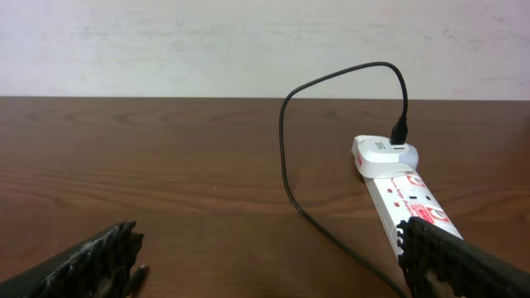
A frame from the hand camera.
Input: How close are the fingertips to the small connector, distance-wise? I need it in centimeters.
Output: ~29.4 cm
